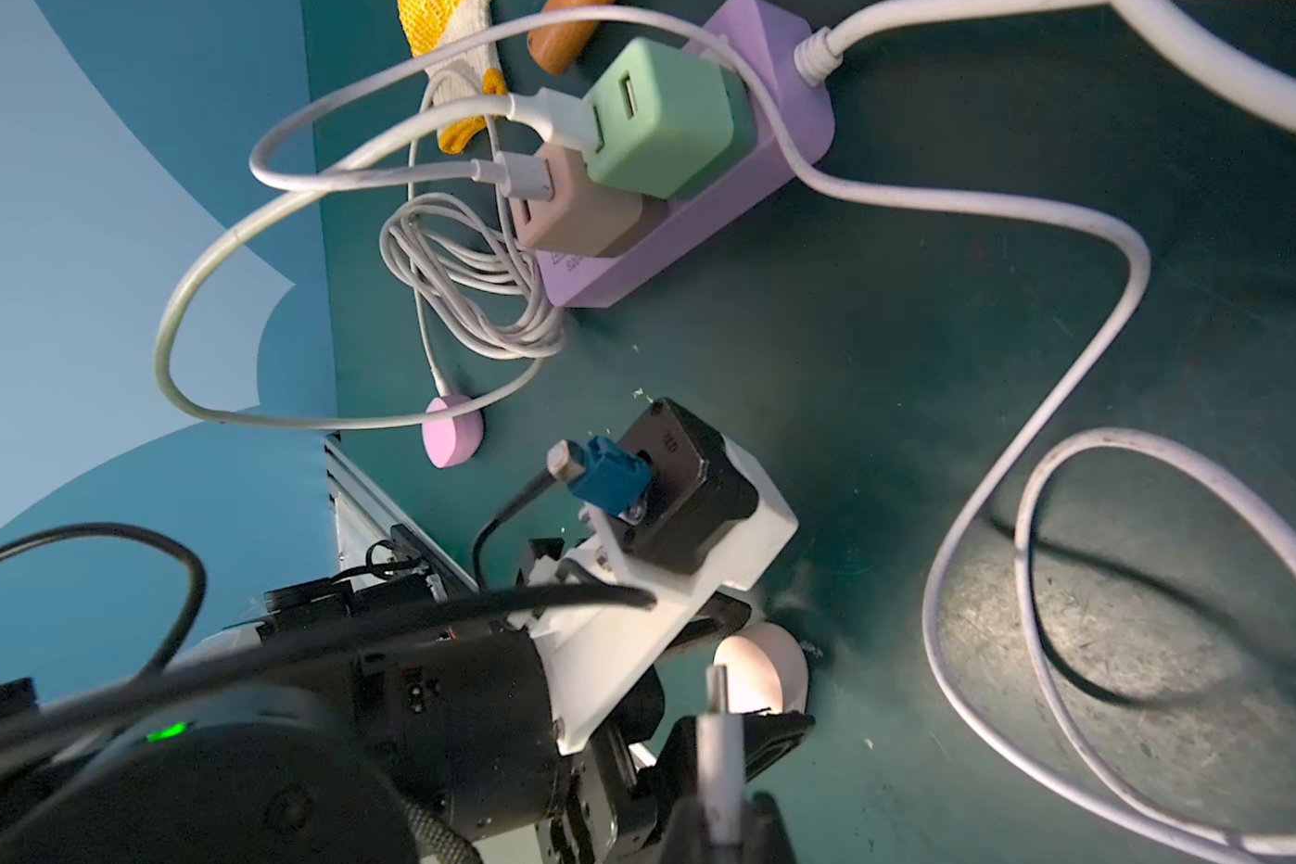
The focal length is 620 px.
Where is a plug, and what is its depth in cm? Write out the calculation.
Position in the image: (671, 106)
Endpoints: (589, 103), (753, 142)
Size in pixels = √((753 - 589)² + (142 - 103)²) = 169 px
True size ≈ 5.6 cm
Distance from the camera = focal length × true size / size in pixels = 620 × 5.6 / 169 = 20.5 cm
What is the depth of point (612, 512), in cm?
17.4
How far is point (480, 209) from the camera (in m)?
0.407
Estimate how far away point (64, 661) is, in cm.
65.2
